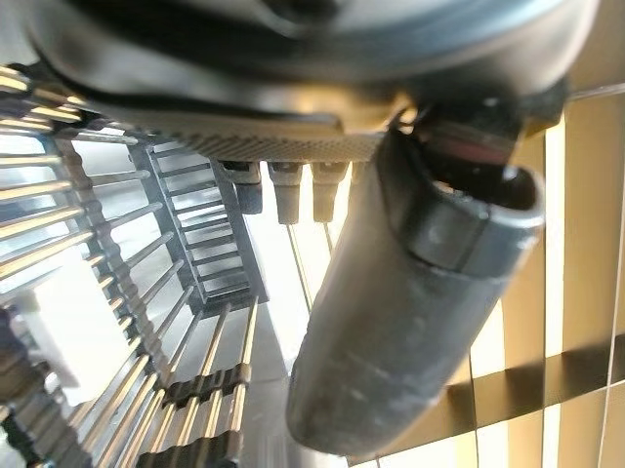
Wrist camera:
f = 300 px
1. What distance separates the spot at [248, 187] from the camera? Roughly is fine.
It's about 14 centimeters away.
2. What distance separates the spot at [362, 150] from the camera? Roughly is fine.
It's about 8 centimeters away.
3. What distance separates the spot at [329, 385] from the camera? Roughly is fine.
It's about 7 centimeters away.
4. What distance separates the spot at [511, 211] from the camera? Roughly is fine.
It's about 5 centimeters away.
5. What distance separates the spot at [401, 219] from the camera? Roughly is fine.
It's about 5 centimeters away.
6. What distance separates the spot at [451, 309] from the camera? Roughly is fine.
It's about 5 centimeters away.
